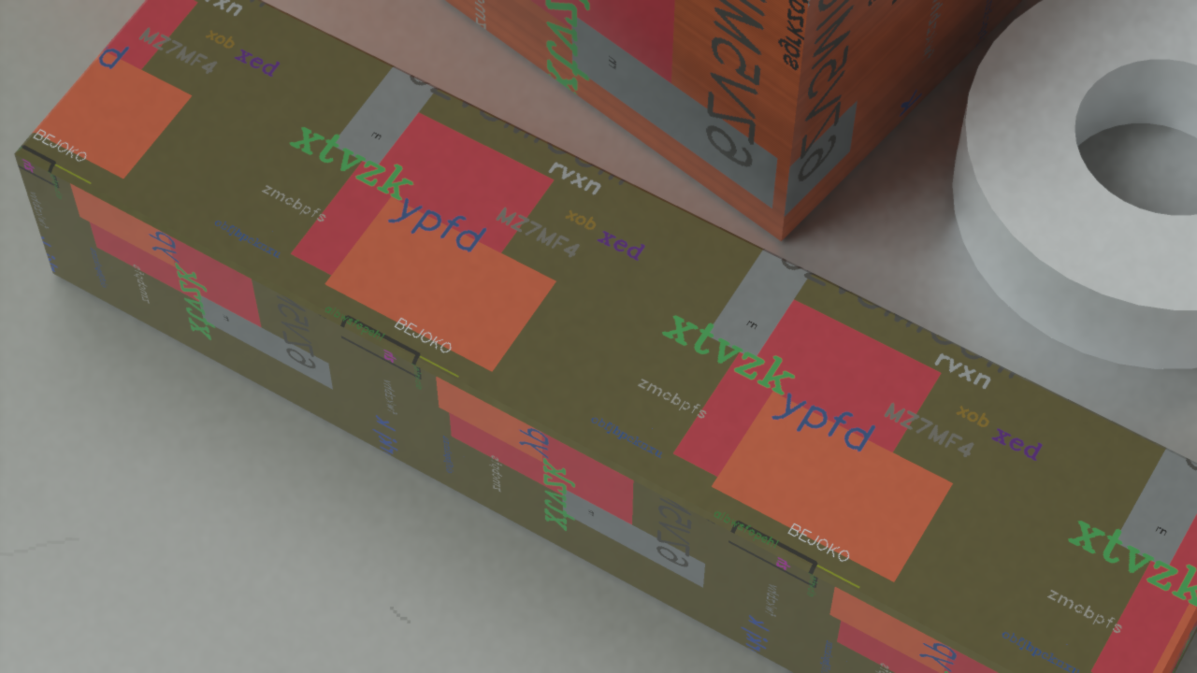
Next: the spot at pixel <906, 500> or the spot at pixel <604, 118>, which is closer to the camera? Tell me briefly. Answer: The nearer one is the spot at pixel <906, 500>.
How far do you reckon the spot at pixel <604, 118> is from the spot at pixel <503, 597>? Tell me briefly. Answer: I get 9.5 cm.
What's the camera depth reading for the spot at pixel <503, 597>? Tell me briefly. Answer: It's about 43.0 cm away.
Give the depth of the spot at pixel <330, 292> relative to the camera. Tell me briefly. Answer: It's roughly 41.5 cm from the lens.
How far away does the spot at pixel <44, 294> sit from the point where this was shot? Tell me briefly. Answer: Roughly 45.9 cm.
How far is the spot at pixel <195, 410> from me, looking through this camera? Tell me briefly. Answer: The spot at pixel <195, 410> sits about 44.8 cm away.
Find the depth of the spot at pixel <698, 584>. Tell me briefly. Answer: I'd estimate 41.6 cm.
